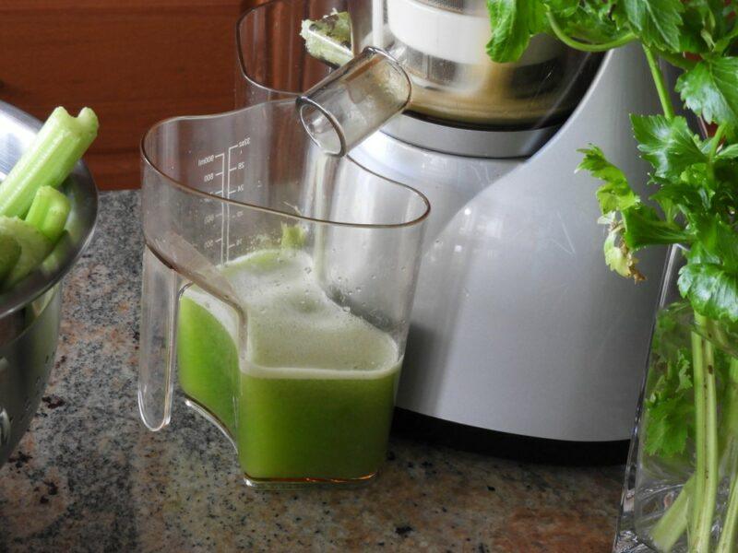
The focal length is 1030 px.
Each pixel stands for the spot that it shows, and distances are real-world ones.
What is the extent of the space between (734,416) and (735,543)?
2.5 inches

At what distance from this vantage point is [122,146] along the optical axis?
1765 mm

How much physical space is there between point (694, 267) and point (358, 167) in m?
0.25

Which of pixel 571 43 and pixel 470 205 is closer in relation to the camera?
pixel 571 43

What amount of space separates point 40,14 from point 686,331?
53.2 inches

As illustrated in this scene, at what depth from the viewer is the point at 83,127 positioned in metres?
0.56

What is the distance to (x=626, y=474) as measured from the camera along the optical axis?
562mm

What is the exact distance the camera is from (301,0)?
0.71 meters

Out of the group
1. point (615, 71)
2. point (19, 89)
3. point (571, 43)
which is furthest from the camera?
point (19, 89)

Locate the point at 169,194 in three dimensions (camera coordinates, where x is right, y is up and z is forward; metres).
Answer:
(-0.11, 0.04, 0.55)

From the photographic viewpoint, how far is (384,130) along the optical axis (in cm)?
62

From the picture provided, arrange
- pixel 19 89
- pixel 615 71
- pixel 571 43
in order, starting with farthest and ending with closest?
1. pixel 19 89
2. pixel 615 71
3. pixel 571 43

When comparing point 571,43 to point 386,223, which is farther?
point 386,223

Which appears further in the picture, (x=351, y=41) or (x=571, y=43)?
(x=351, y=41)

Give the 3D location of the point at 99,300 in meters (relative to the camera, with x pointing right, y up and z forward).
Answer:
(-0.21, -0.02, 0.79)

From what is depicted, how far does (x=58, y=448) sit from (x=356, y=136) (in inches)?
10.7

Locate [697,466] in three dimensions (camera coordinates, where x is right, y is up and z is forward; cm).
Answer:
(16, -9, 49)

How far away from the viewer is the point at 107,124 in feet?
5.68

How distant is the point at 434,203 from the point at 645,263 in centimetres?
13

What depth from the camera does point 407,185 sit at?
59cm

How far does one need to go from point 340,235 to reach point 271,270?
6 cm

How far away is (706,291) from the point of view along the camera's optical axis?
409 millimetres

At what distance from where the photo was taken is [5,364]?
0.47 meters
